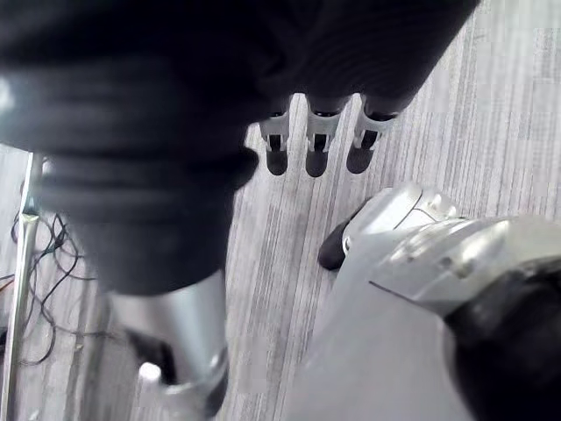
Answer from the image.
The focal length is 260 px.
* **viewer distance to the spot at x=553, y=75:** 0.46 m
* **the spot at x=478, y=153 distance from viewpoint:** 0.49 m
* **camera distance the spot at x=425, y=165 minus the spot at x=167, y=396:** 0.44 m
* **farther one between the spot at x=536, y=310 and the spot at x=434, y=280:** the spot at x=434, y=280
* **the spot at x=444, y=250 depth value:** 0.15 m
* **3D dist the spot at x=167, y=396 to the spot at x=478, y=153:** 0.61 m
* **Distance (the spot at x=553, y=75, the spot at x=536, y=310):** 0.62 m
